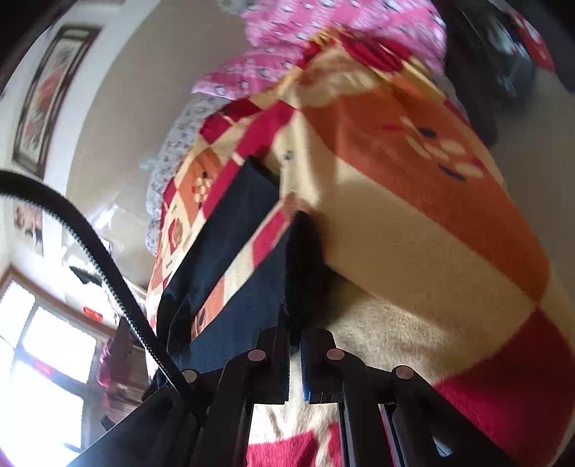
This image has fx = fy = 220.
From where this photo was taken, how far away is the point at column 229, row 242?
0.328 meters

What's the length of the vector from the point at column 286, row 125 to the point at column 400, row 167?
0.210 meters

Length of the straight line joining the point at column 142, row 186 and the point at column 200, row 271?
1.315 meters

